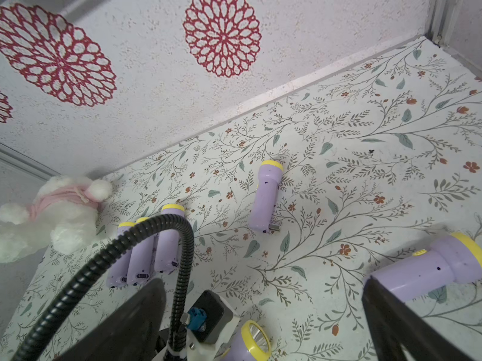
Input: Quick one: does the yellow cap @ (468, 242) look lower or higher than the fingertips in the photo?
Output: Higher.
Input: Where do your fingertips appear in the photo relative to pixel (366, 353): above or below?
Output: Above.
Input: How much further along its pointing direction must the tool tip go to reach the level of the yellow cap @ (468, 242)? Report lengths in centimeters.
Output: 10.2 centimeters.
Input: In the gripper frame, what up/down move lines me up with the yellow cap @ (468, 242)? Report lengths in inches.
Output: 2.6 inches down.
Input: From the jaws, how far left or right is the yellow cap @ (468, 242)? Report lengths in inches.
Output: 8.5 inches to the right.
